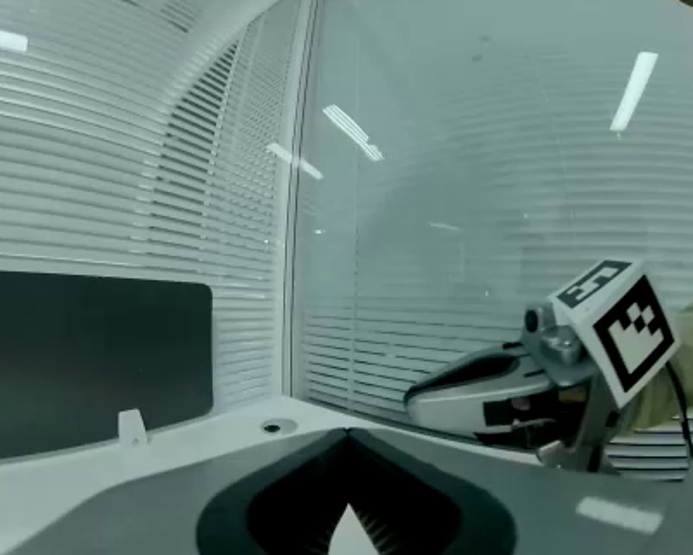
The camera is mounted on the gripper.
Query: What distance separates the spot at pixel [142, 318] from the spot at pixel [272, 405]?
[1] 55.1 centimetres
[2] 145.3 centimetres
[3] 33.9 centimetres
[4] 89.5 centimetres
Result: 3
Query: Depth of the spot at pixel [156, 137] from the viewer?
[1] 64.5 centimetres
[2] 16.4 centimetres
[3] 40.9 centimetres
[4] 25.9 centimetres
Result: 3
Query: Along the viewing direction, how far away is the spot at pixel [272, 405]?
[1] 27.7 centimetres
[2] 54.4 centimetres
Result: 2
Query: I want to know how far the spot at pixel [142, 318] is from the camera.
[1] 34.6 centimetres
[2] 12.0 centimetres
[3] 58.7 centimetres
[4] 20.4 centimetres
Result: 1
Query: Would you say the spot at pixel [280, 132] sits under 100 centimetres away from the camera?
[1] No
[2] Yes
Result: 2
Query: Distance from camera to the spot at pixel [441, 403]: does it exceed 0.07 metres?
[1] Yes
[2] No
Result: 1
